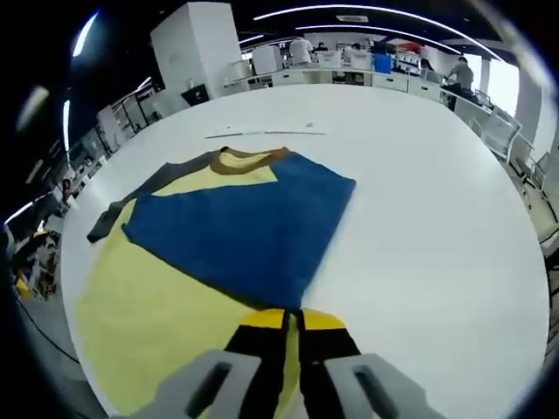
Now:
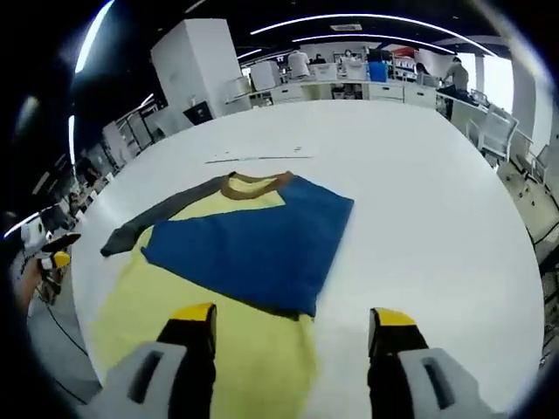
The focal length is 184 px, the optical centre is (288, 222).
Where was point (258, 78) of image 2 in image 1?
[260, 63]
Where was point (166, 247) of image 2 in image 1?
[148, 224]
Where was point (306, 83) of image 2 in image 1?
[308, 69]
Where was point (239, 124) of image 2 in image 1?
[237, 103]
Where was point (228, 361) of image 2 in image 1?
hidden
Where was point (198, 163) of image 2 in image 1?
[191, 139]
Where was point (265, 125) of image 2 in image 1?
[264, 103]
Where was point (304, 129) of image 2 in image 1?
[306, 107]
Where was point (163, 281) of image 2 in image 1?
[142, 263]
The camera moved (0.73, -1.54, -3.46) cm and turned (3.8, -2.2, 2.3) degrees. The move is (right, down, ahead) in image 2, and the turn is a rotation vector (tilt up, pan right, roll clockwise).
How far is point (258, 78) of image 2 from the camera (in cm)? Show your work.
Match in image 1: (260, 63)
Lens distortion: too large to triangulate
Depth ≈ 178.7 cm
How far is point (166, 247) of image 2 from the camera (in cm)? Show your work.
Match in image 1: (148, 224)
Lens distortion: too large to triangulate
Depth ≈ 23.6 cm
